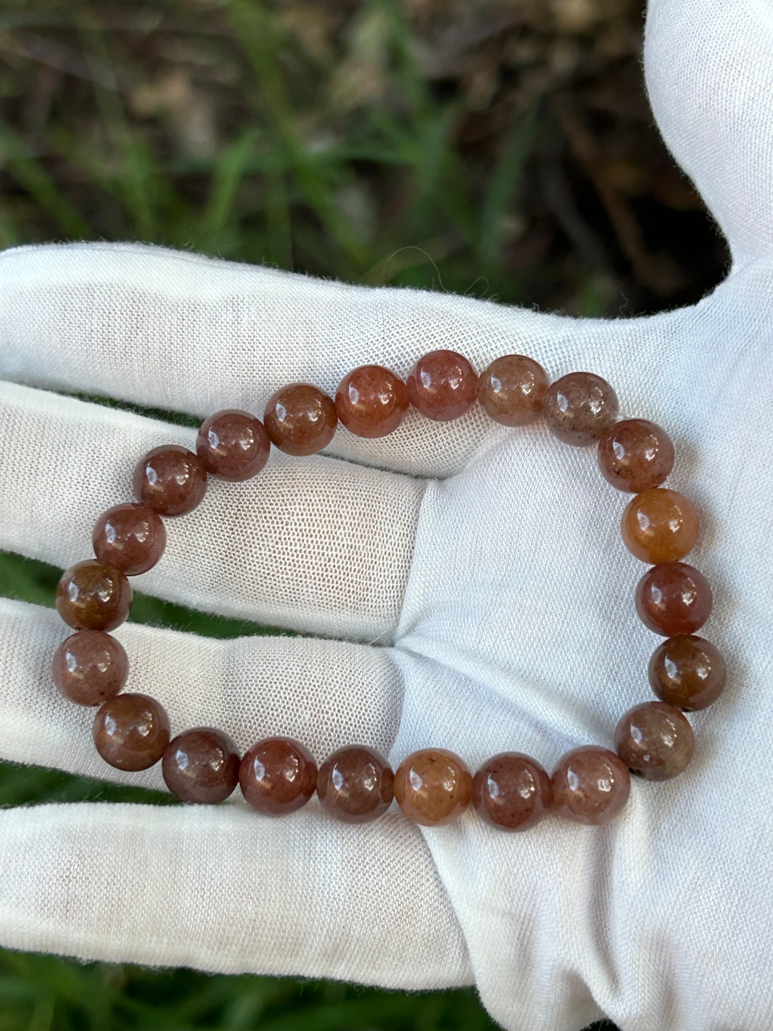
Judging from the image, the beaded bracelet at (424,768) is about 2.9 in long.
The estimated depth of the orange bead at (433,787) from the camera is 6.9 in.
